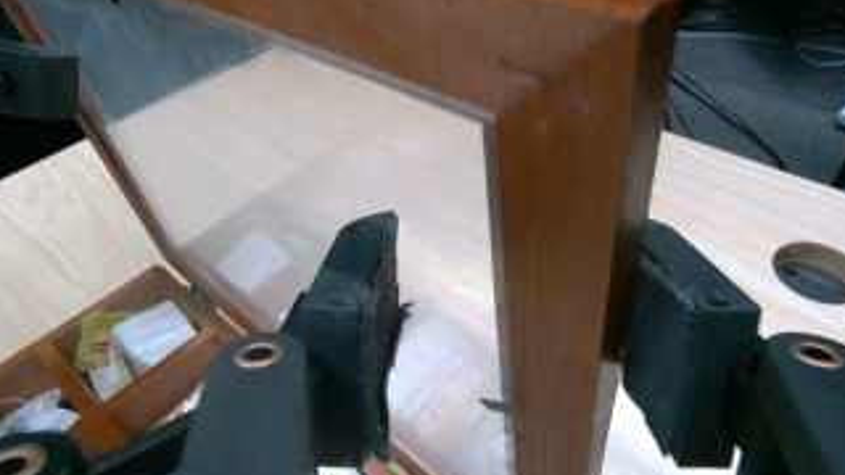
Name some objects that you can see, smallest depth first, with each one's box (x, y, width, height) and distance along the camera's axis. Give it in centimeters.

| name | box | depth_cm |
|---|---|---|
| white plastic packet | [114, 301, 81, 74] | 28.2 |
| yellow packet | [74, 311, 58, 61] | 29.3 |

